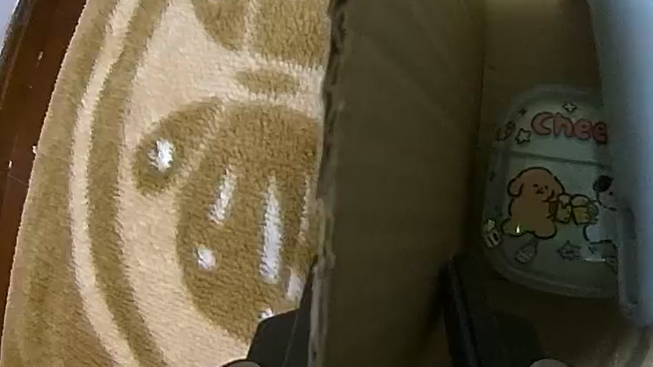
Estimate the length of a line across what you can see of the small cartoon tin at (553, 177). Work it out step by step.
Real size: about 5.5 cm
Opposite edges: (547, 291), (558, 86)
Size in the image = sqrt((558 - 547)^2 + (291 - 86)^2) = 205 px
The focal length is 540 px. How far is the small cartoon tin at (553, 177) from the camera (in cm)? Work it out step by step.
Depth = focal length * real size / size in the image = 540 * 5.5 / 205 = 14.5 cm
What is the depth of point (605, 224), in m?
0.130
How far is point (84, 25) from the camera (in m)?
0.258
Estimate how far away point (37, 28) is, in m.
0.856
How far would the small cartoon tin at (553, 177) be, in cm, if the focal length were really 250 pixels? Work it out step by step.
Depth = focal length * real size / size in the image = 250 * 5.5 / 205 = 6.7 cm
